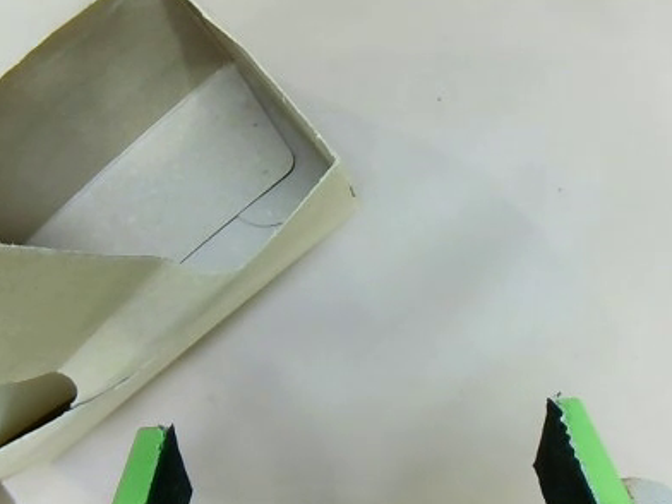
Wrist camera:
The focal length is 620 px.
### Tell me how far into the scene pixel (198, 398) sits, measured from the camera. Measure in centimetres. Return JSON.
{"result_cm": 24.8}

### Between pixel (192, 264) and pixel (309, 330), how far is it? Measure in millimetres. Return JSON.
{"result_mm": 56}

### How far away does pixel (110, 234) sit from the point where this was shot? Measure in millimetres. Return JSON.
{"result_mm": 259}

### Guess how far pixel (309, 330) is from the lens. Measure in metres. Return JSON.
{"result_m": 0.244}

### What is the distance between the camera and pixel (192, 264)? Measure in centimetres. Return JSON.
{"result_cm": 25.3}

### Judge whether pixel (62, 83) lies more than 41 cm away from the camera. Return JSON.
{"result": false}

